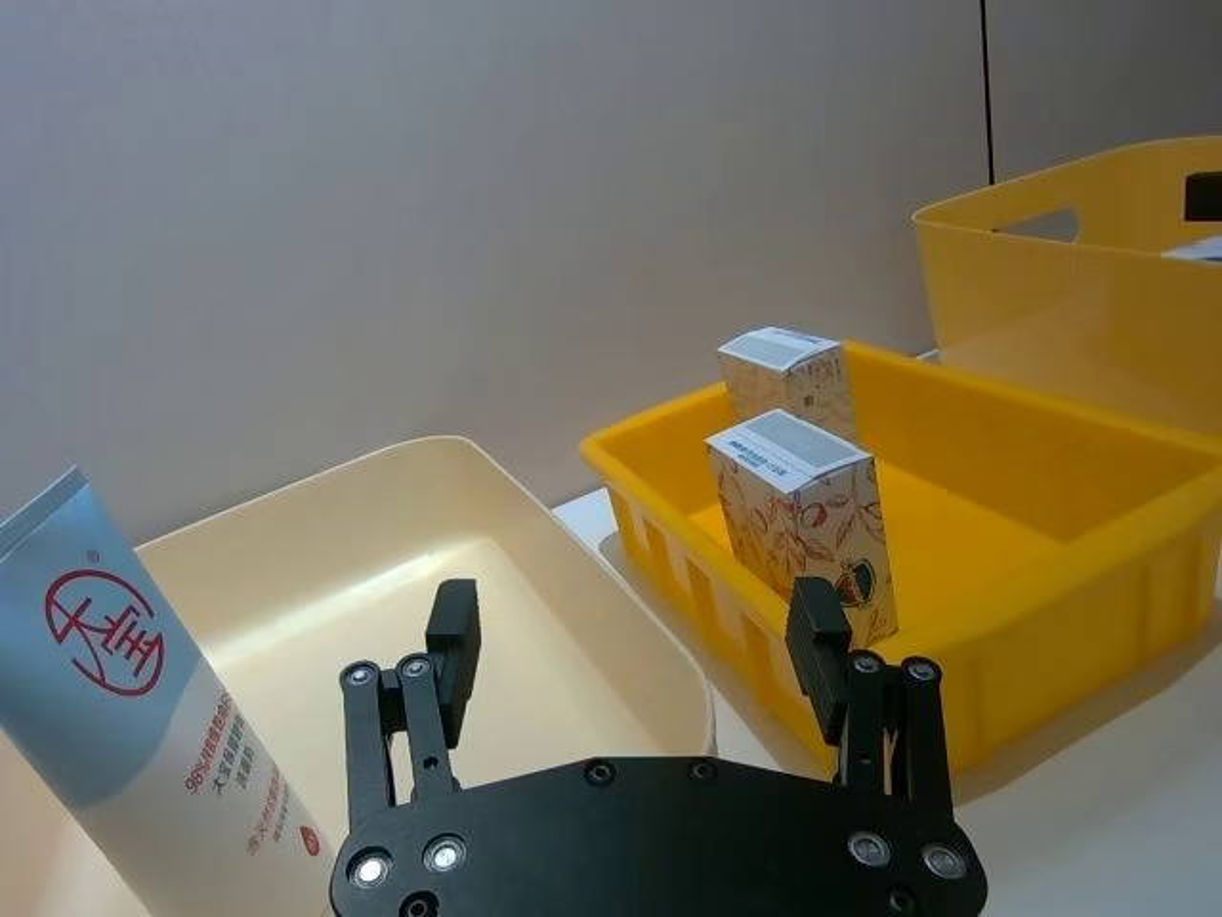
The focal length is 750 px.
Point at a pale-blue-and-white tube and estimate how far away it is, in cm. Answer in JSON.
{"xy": [117, 707], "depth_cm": 19.0}
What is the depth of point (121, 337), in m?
0.40
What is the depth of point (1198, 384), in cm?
32.8
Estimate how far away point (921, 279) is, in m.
0.57
